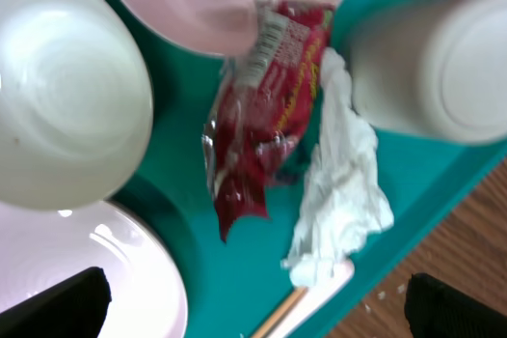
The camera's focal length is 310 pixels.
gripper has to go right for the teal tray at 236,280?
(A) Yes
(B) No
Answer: (B) No
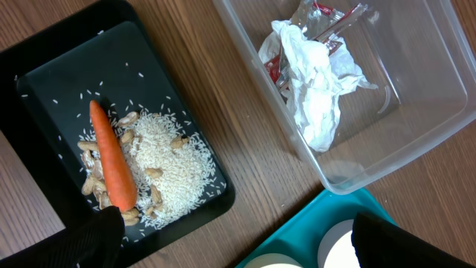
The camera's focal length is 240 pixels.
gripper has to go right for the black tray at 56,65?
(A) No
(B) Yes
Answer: (A) No
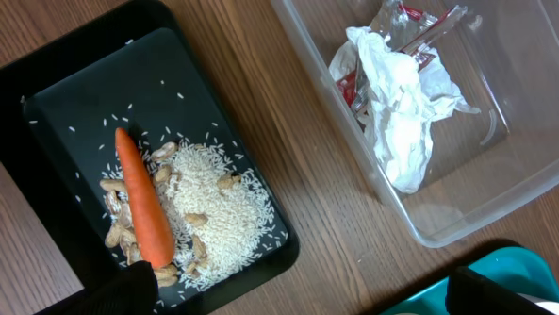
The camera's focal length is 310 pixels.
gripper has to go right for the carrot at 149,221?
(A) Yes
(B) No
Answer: (B) No
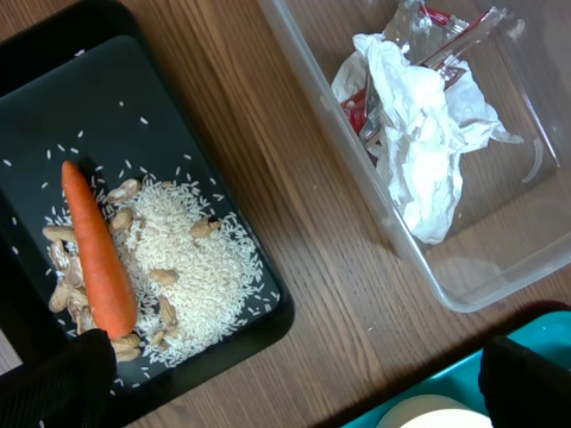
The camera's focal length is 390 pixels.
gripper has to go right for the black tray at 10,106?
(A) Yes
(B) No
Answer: (B) No
